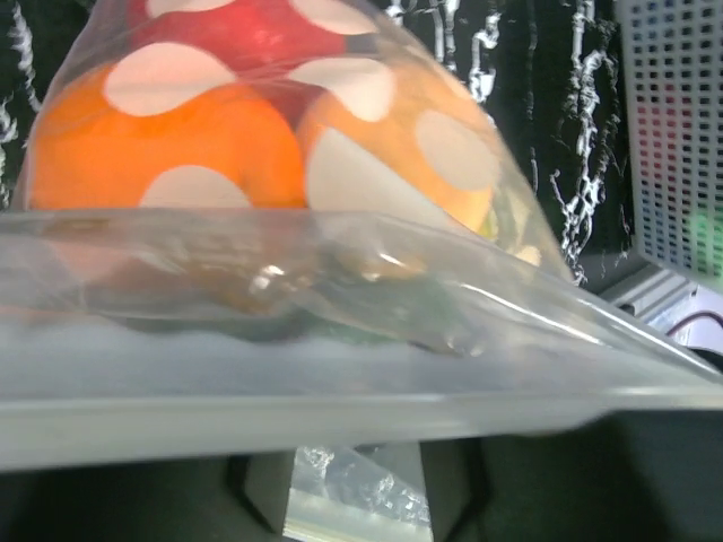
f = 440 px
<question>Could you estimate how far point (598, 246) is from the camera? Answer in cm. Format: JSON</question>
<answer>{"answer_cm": 45}</answer>
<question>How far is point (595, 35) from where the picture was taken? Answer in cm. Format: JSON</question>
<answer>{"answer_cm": 37}</answer>
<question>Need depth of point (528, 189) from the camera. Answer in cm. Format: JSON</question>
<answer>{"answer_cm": 36}</answer>
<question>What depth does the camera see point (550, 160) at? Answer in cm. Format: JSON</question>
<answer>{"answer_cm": 37}</answer>
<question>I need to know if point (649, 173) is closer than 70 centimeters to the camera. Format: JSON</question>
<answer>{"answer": true}</answer>
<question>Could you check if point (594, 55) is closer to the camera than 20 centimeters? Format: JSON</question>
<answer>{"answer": false}</answer>
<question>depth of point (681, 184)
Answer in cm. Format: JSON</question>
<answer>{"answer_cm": 40}</answer>
